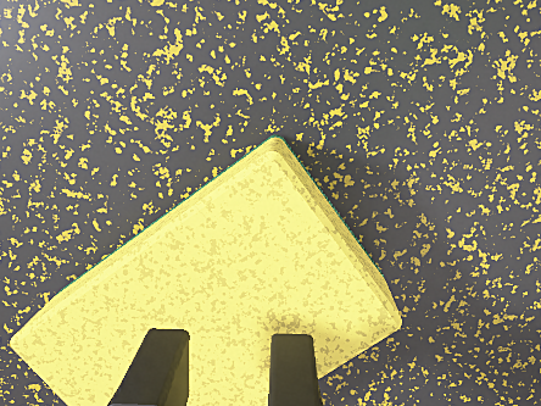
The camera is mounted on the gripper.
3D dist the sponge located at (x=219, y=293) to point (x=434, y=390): 0.11 m
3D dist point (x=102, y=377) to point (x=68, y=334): 0.02 m
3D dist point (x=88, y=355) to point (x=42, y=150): 0.07 m
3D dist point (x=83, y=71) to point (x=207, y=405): 0.12 m
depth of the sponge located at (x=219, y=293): 0.15 m
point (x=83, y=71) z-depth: 0.17 m
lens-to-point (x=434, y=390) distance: 0.20 m
